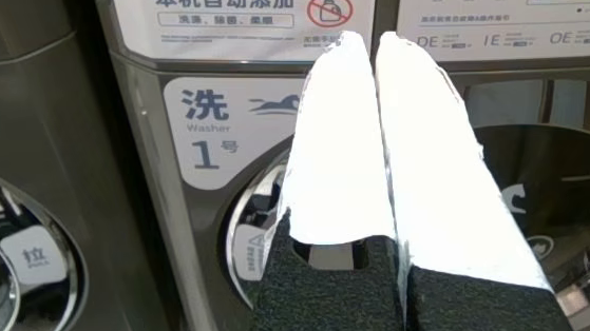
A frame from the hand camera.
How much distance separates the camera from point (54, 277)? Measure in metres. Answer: ~0.800 m.
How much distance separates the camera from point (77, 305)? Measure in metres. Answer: ~0.856 m.
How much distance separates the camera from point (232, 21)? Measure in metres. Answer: ~0.499 m.
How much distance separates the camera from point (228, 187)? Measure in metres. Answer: ~0.659 m.
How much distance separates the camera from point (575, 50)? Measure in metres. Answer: ~0.521 m.
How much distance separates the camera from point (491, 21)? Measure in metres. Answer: ~0.493 m.
